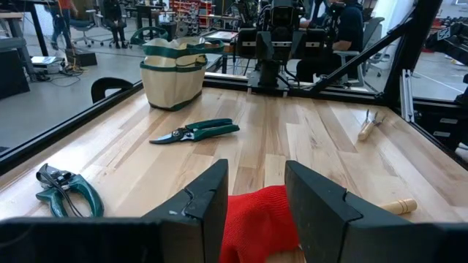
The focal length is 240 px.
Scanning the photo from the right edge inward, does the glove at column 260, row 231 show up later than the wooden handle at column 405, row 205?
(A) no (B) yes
B
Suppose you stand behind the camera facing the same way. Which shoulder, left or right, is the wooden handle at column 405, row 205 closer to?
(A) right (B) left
A
